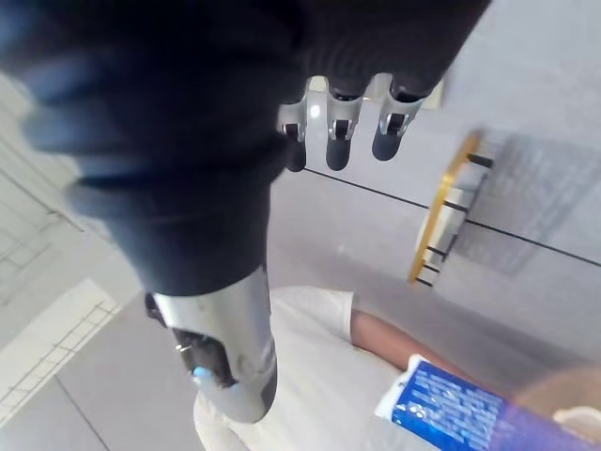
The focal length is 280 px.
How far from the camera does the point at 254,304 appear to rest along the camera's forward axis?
7.3 cm

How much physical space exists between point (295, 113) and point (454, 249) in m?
0.490

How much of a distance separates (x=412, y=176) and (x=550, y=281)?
0.883ft

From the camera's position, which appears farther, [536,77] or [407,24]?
[536,77]

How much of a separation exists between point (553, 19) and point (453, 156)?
17.8 centimetres

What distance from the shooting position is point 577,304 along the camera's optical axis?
17.04 inches

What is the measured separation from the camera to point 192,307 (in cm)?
6.3

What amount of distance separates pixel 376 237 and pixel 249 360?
0.605 meters

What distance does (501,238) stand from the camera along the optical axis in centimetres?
44.7

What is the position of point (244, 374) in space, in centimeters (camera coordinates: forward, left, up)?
(7.8, 1.3, -3.9)

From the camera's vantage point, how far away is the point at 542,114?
1.035 feet

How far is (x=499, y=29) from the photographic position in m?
0.293

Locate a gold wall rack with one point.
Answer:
[450,208]

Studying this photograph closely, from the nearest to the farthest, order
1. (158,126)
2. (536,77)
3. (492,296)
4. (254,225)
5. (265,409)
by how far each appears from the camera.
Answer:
(158,126) → (254,225) → (265,409) → (536,77) → (492,296)

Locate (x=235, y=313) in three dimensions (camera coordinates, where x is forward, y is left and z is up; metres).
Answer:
(0.068, 0.014, -0.019)

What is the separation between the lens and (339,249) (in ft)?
2.558

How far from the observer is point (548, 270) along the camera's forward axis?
429 mm

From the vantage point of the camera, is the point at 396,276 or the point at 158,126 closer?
the point at 158,126
